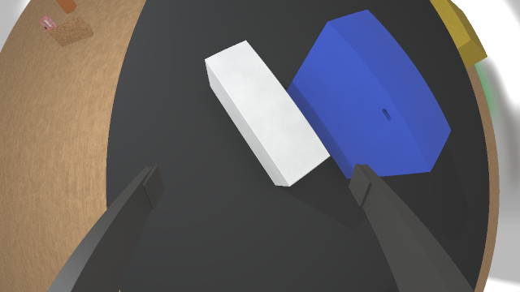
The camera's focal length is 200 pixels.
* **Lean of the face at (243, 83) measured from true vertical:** 90°
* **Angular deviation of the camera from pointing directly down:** 13°
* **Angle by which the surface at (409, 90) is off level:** 0°
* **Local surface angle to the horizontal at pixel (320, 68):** 90°
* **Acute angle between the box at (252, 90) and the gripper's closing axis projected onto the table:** 57°
